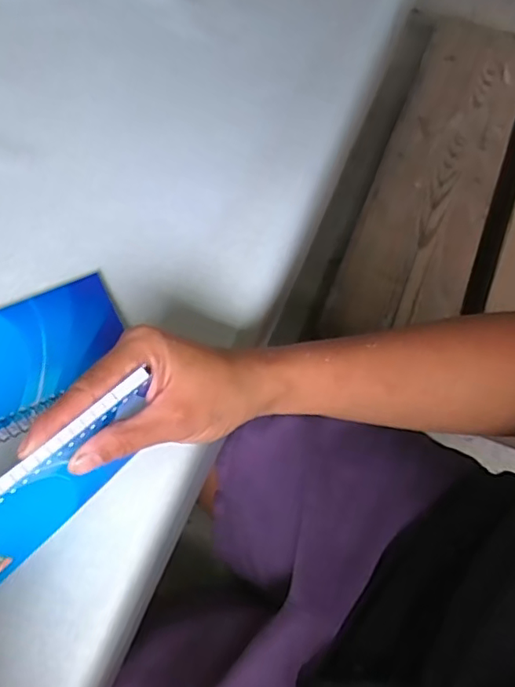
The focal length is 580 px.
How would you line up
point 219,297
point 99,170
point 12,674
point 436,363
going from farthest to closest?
point 99,170 > point 219,297 > point 436,363 > point 12,674

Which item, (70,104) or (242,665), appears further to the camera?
(70,104)

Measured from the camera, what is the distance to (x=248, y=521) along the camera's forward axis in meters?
0.480

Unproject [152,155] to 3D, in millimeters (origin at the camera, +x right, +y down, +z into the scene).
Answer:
(-81, -143, 441)

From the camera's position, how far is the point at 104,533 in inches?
12.34

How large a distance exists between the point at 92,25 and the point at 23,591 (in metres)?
0.447

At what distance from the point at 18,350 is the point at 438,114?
125.7 cm

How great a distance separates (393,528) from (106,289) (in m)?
0.268

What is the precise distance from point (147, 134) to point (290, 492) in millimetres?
302

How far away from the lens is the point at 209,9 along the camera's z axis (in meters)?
0.522

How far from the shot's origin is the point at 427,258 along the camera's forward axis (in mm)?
1170

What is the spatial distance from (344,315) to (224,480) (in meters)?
0.653

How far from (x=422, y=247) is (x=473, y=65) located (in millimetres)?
534

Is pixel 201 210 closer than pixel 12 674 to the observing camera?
No

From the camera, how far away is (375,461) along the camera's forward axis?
1.477 feet

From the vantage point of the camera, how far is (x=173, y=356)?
0.287m

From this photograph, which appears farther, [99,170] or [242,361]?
[99,170]

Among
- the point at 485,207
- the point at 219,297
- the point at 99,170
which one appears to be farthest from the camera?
the point at 485,207

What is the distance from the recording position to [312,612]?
399 millimetres

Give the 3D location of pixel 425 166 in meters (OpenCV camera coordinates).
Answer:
(0.365, -0.388, 1.302)

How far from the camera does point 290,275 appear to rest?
0.408 metres

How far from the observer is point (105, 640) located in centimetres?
29.6

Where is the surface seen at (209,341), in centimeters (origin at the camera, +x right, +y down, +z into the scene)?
(-3.3, -0.1, 38.2)
